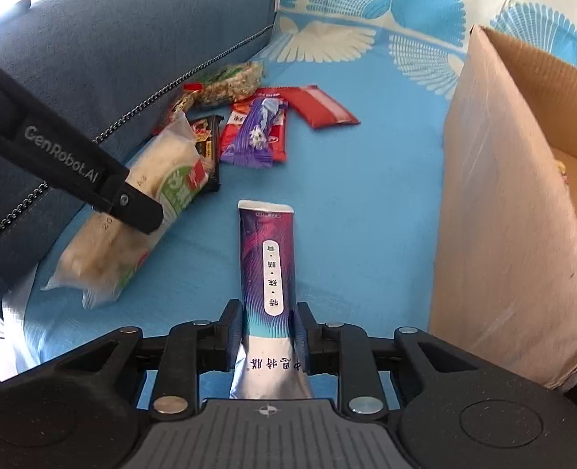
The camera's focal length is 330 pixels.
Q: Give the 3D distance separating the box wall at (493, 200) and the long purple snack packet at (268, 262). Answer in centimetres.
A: My estimate is 11.5 centimeters.
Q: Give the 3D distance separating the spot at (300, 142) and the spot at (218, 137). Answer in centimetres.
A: My estimate is 7.5 centimeters.
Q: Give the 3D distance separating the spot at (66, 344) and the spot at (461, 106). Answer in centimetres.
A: My estimate is 36.6 centimeters.
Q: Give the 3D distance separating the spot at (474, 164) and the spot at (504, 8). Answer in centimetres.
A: My estimate is 46.1 centimeters.
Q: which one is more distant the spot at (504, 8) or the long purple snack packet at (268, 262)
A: Probably the spot at (504, 8).
